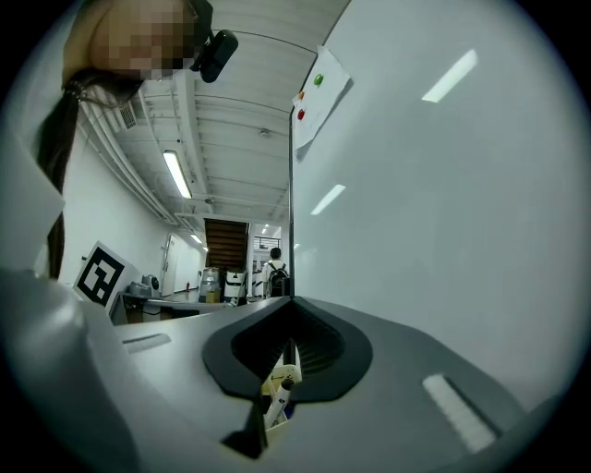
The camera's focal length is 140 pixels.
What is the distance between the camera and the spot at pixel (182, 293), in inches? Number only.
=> 141.8
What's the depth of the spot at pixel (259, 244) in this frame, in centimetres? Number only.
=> 372.1
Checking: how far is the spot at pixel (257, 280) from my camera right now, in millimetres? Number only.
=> 3232
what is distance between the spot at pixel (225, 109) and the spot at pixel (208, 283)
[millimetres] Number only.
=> 3700
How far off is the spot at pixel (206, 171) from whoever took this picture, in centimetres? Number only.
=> 192.4
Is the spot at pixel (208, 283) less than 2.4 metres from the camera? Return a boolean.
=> False
